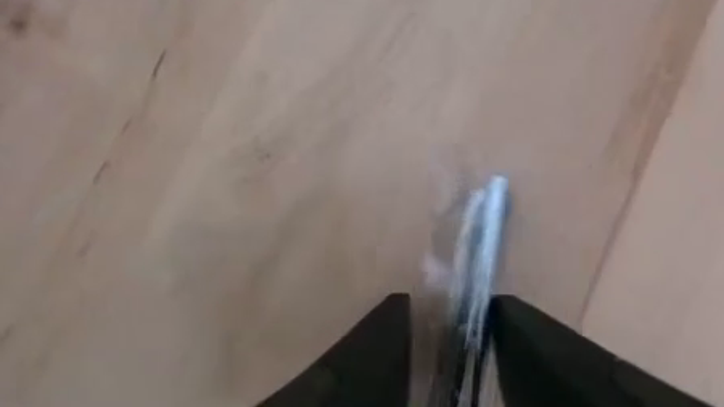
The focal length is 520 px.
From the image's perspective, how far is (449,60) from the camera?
0.111m

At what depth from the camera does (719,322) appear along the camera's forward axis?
119 mm

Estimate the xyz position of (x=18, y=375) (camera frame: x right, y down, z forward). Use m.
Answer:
(-0.060, 0.031, 0.095)

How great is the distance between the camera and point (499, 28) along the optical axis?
11.4cm

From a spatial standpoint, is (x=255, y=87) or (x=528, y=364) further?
(x=255, y=87)

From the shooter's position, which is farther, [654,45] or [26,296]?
[654,45]

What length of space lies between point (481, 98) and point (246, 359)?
0.072 metres

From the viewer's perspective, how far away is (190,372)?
0.328ft

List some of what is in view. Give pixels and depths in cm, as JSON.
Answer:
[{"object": "wrapped toothbrush", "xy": [470, 285], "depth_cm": 10.9}]

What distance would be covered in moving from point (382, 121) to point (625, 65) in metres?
0.060

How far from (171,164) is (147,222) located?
0.038 feet

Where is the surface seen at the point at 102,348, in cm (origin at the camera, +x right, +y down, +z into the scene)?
(-4.7, 2.6, 9.7)

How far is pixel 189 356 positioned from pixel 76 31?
0.063 meters

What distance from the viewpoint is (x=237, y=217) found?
102 mm

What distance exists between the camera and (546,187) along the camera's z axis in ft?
0.372

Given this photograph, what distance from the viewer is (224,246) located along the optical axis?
102mm

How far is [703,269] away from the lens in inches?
4.69
